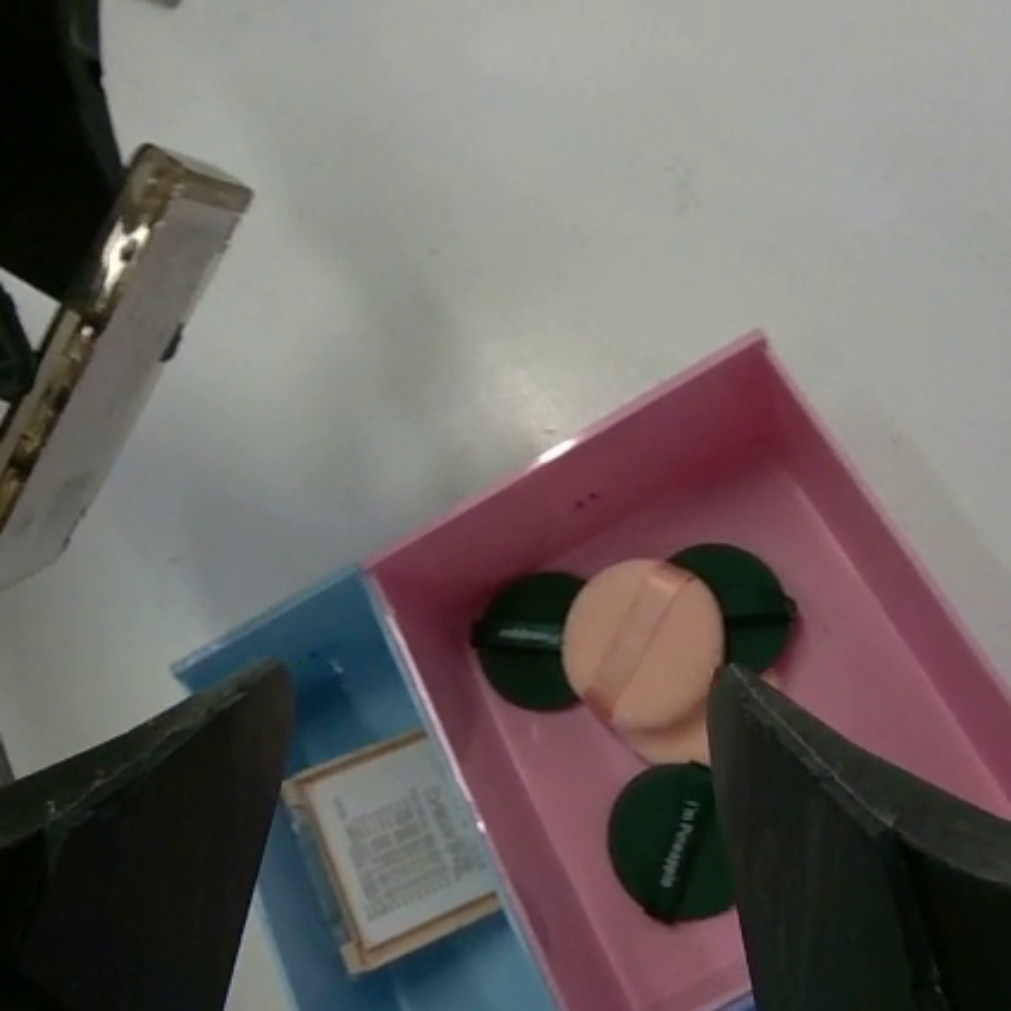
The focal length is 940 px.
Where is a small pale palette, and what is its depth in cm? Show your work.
Pixel: (385, 816)
Edge pixels: (354, 751), (430, 942)
Size in the image = √((430 - 354)² + (942 - 751)²) = 206 px
True size ≈ 6.9 cm
Distance from the camera = focal length · true size / size in the image = 940 · 6.9 / 206 = 31.5 cm
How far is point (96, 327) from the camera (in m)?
0.22
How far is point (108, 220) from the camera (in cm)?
21.5
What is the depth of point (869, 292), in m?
0.37
